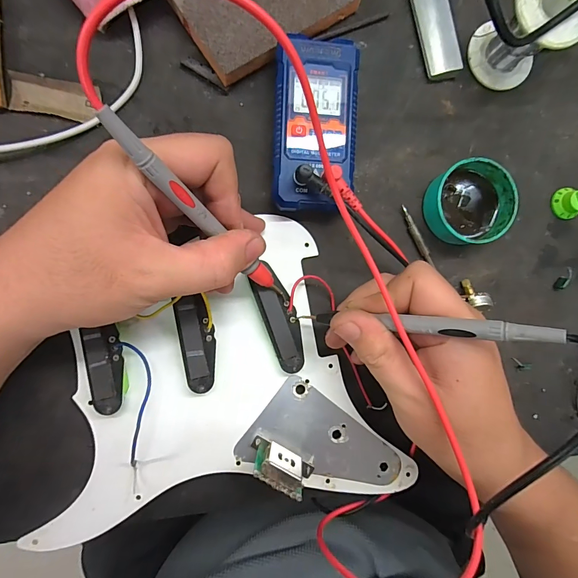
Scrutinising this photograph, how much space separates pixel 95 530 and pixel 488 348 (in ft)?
0.909

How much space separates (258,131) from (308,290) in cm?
12.4

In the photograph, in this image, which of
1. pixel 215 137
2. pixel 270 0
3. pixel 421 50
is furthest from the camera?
pixel 421 50

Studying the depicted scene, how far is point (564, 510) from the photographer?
0.219 m

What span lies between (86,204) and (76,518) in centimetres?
21.9

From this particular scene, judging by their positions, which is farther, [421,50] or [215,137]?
[421,50]

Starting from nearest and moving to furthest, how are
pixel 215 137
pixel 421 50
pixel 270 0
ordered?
pixel 215 137, pixel 270 0, pixel 421 50

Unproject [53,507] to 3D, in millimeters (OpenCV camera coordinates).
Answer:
(-159, 147, 240)

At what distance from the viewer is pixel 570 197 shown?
26.0 centimetres

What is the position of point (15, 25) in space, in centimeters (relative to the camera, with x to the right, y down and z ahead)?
(-18.6, -18.0, 23.3)

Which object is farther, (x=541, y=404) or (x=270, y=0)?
(x=541, y=404)

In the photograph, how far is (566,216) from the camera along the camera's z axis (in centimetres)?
26.7

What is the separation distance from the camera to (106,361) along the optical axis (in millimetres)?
224

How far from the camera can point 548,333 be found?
0.148 meters

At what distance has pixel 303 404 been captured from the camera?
0.252 meters

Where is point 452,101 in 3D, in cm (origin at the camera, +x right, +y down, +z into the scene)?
(13.0, -14.9, 26.0)

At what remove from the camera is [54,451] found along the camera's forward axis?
0.243 m

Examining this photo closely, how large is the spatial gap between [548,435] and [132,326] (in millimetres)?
340

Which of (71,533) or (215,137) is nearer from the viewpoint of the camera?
(215,137)

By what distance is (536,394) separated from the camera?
0.276 metres

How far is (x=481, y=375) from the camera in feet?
0.587

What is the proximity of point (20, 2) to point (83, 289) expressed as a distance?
22.8 centimetres

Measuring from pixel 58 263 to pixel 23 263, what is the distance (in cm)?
1.7
